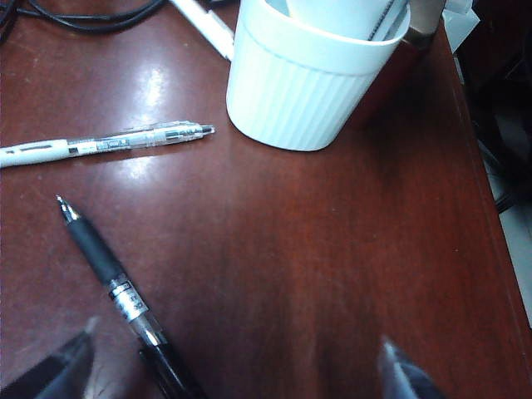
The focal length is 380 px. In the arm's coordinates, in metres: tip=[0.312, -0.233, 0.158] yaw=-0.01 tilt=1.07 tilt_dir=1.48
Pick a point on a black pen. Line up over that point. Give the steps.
Black pen: at (178, 384)
Where the gripper would land: (217, 394)
Gap right in the image ≈ -0.019 m
Gap up in the image ≈ 0.003 m
Image right, in the arm's axes = (cos(yaw), sin(yaw)) = (cos(-0.01), sin(-0.01)) = (1.000, -0.010)
Image up, in the arm's axes = (-sin(yaw), cos(yaw)) = (0.010, 1.000)
Move = gap right * image right + gap up * image up = -0.019 * (1.000, -0.010) + 0.003 * (0.010, 1.000) = (-0.019, 0.003) m
New position = tip + move = (0.312, -0.233) + (-0.019, 0.003) = (0.293, -0.230) m
Length of the move = sqrt((-0.019)^2 + 0.003^2) = 0.019 m
Lined up to begin with (within 0.02 m)? 0.019 < 0.02, so yes
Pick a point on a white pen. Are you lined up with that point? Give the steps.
White pen: at (176, 132)
Where the gripper would land: (217, 394)
Gap right in the image ≈ -0.041 m
Gap up in the image ≈ 0.147 m
Image right, in the arm's axes = (cos(yaw), sin(yaw)) = (cos(-0.01), sin(-0.01)) = (1.000, -0.010)
Image up, in the arm's axes = (-sin(yaw), cos(yaw)) = (0.010, 1.000)
Move = gap right * image right + gap up * image up = -0.041 * (1.000, -0.010) + 0.147 * (0.010, 1.000) = (-0.040, 0.147) m
New position = tip + move = (0.312, -0.233) + (-0.040, 0.147) = (0.272, -0.086) m
Length of the move = sqrt((-0.040)^2 + 0.147^2) = 0.152 m
Lined up (within 0.02 m)? 0.152 >= 0.02, so no
